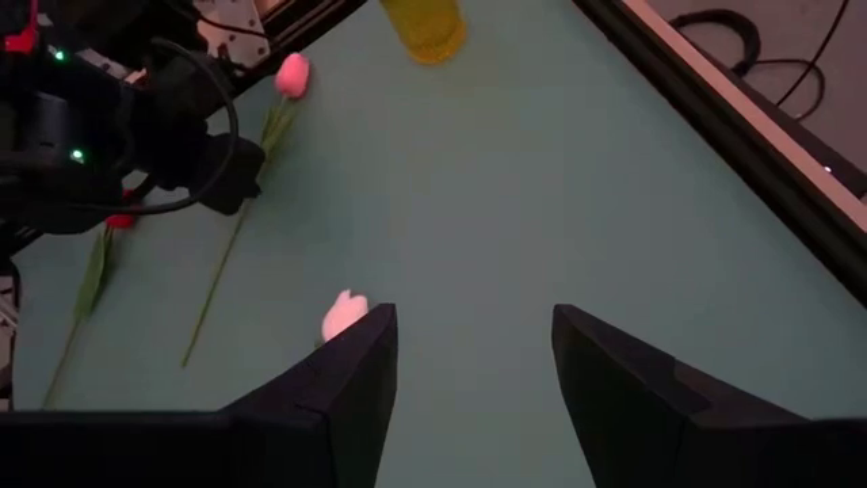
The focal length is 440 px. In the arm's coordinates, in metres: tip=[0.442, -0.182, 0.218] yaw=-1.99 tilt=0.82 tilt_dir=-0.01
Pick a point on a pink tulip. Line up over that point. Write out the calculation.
Pink tulip: pixel (290, 82)
Spot straight below the gripper: (579, 384)
Error right in the picture ≈ -0.249 m
Error up in the picture ≈ 0.300 m
Picture right, in the arm's axes = (cos(yaw), sin(yaw)) = (cos(-1.99), sin(-1.99)) = (-0.407, -0.913)
Picture up, in the arm's axes = (-sin(yaw), cos(yaw)) = (0.913, -0.407)
Move = error right · picture right + error up · picture up = -0.249 · (-0.407, -0.913) + 0.300 · (0.913, -0.407) = (0.375, 0.105) m
Goal = tip + move = (0.442, -0.182) + (0.375, 0.105) = (0.817, -0.077) m
Distance to move = √(0.375² + 0.105²) = 0.389 m
Already lined up (within 0.02 m)? 0.389 ≥ 0.02, so no
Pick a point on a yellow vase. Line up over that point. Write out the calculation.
Yellow vase: pixel (428, 25)
Spot straight below the gripper: (579, 384)
Error right in the picture ≈ -0.088 m
Error up in the picture ≈ 0.299 m
Picture right, in the arm's axes = (cos(yaw), sin(yaw)) = (cos(-1.99), sin(-1.99)) = (-0.407, -0.913)
Picture up, in the arm's axes = (-sin(yaw), cos(yaw)) = (0.913, -0.407)
Move = error right · picture right + error up · picture up = -0.088 · (-0.407, -0.913) + 0.299 · (0.913, -0.407) = (0.309, -0.041) m
Goal = tip + move = (0.442, -0.182) + (0.309, -0.041) = (0.751, -0.223) m
Distance to move = √(0.309² + (-0.041)²) = 0.312 m
Already lined up (within 0.02 m)? 0.312 ≥ 0.02, so no
